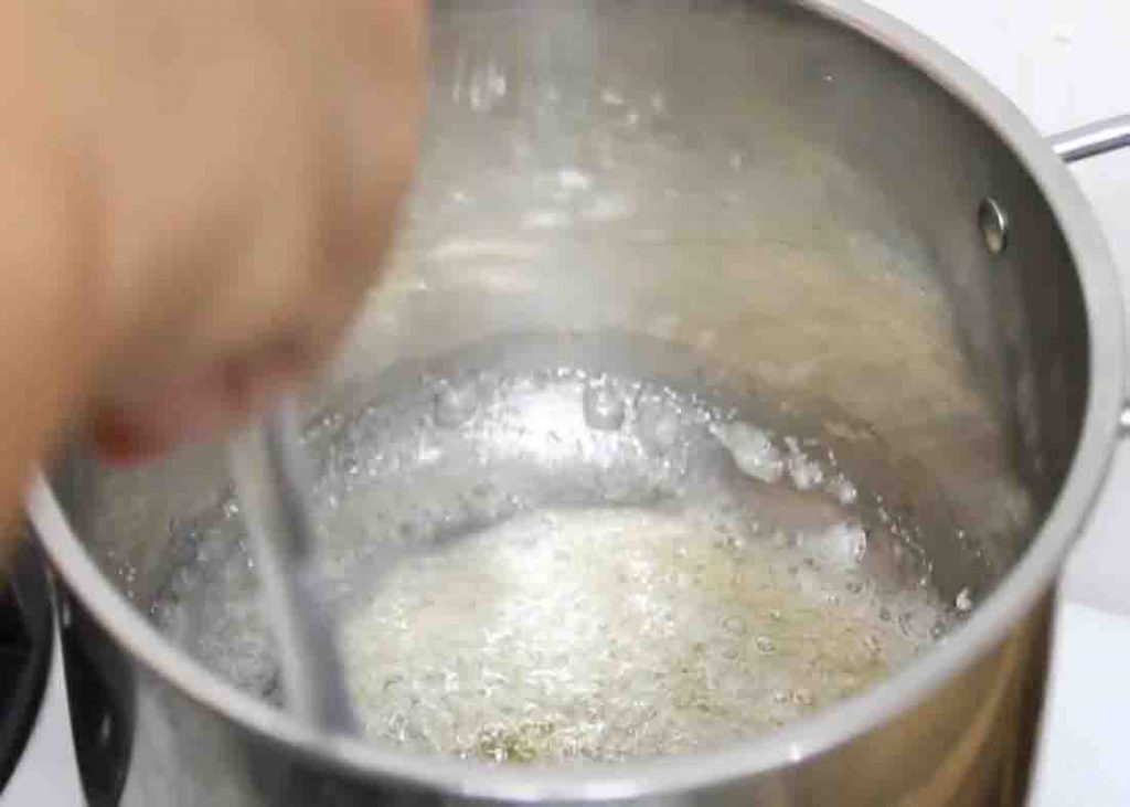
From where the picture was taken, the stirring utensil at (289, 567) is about 71.6 centimetres away.
